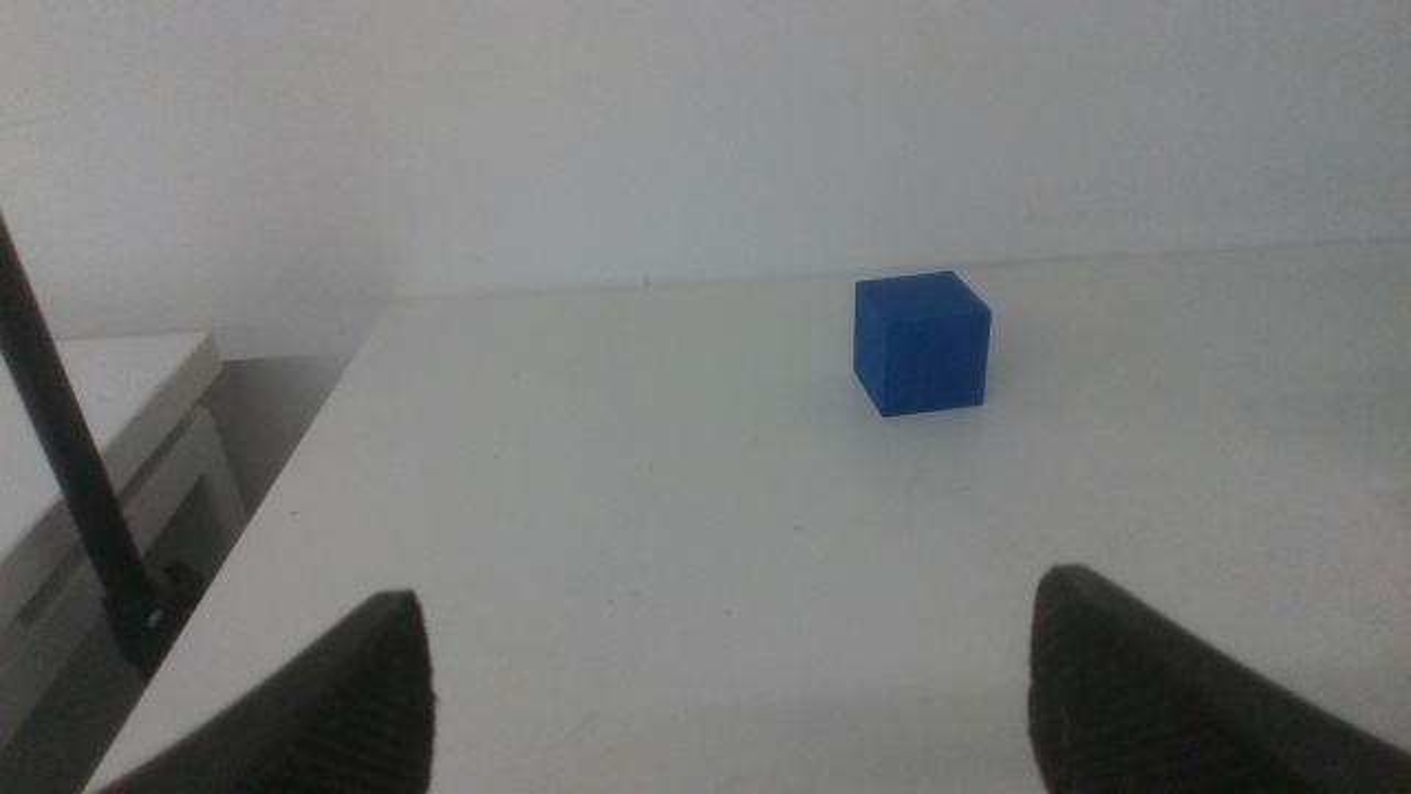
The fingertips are sixteen centimetres off the work surface.
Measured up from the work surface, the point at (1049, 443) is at zero centimetres.
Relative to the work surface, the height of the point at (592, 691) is zero centimetres.
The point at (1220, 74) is eleven centimetres above the work surface.
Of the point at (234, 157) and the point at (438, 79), the point at (438, 79) is higher.
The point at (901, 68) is thirteen centimetres above the work surface.
